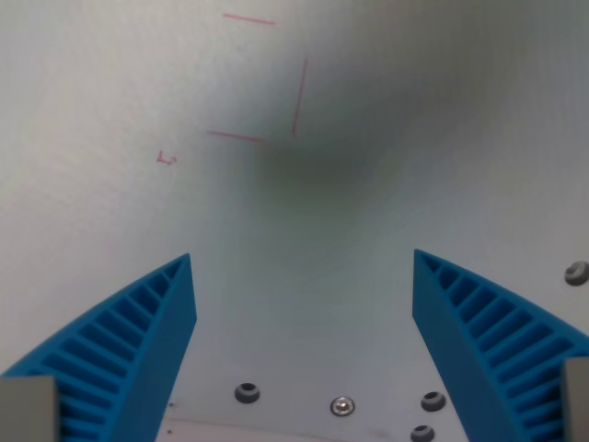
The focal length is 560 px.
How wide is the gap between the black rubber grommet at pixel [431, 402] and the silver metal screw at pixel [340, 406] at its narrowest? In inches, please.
2 in

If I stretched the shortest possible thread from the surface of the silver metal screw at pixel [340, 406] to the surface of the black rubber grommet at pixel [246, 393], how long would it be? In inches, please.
2 in

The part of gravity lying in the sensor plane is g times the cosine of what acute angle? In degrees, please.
69°

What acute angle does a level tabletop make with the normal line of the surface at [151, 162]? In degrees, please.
90°

